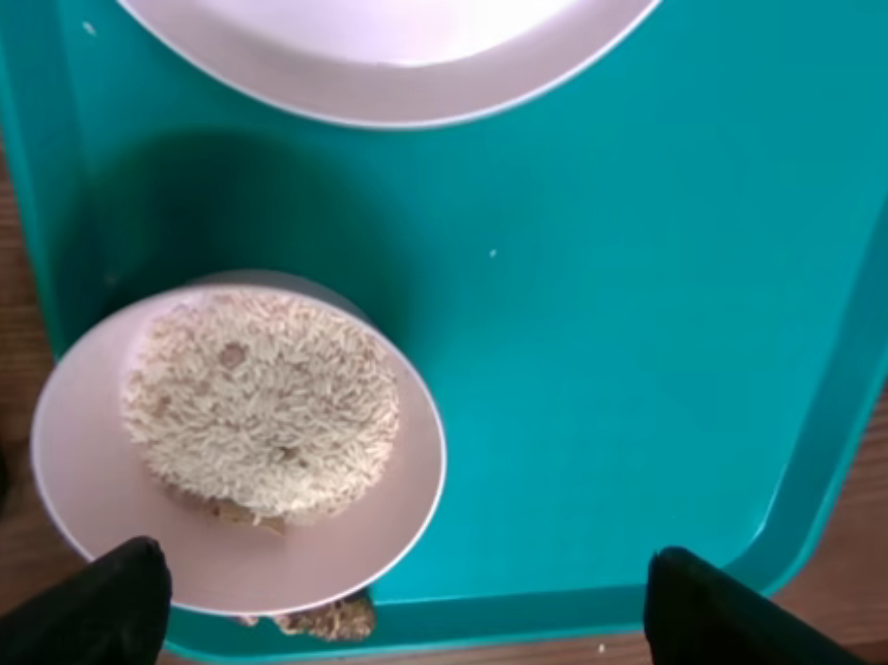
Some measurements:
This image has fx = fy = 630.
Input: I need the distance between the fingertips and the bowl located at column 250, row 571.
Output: Around 0.143 m.
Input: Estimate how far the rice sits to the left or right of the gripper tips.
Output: 0.050 m to the left.
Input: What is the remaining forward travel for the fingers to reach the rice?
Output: Around 0.110 m.
